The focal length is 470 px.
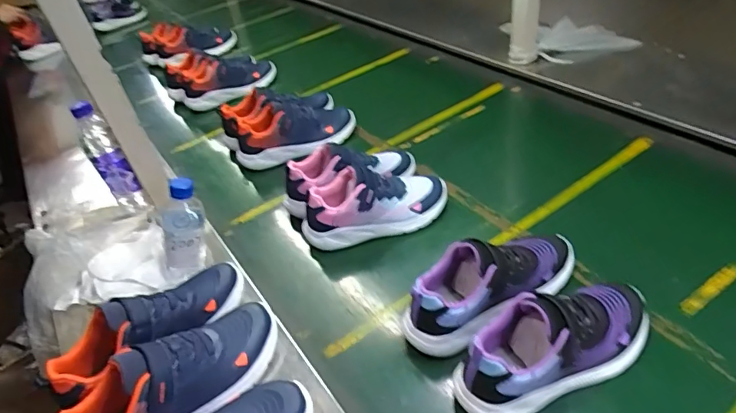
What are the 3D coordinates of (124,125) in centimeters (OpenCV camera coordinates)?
(-33.3, -11.1, 64.4)

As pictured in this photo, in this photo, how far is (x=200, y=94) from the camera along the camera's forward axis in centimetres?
117.6

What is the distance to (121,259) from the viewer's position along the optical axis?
2.425 ft

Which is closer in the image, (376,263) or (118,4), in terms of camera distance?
(376,263)

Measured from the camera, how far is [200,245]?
690 millimetres

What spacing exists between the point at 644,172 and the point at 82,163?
1120 millimetres

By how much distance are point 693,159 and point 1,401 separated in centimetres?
128.7

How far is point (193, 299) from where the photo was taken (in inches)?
24.31

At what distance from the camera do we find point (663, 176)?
2.567 feet

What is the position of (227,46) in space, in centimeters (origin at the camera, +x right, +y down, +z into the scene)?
(-43.3, -49.2, 144.9)

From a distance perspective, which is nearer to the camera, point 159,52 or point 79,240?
point 79,240

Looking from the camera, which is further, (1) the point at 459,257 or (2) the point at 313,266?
(2) the point at 313,266

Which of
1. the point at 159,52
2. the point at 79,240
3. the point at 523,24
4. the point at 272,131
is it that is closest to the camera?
the point at 79,240

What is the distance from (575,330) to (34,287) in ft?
2.628

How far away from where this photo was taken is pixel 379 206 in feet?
2.446

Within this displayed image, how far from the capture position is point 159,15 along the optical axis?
1870mm

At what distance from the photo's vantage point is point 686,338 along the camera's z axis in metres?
0.566

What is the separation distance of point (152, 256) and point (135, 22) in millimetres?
1421

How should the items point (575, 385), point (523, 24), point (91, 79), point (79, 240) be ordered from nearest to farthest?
1. point (575, 385)
2. point (91, 79)
3. point (79, 240)
4. point (523, 24)

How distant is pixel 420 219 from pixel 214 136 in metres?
0.583

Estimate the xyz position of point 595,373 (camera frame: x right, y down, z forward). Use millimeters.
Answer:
(258, 190, 536)

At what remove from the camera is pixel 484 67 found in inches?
44.56

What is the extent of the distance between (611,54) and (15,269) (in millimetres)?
1652
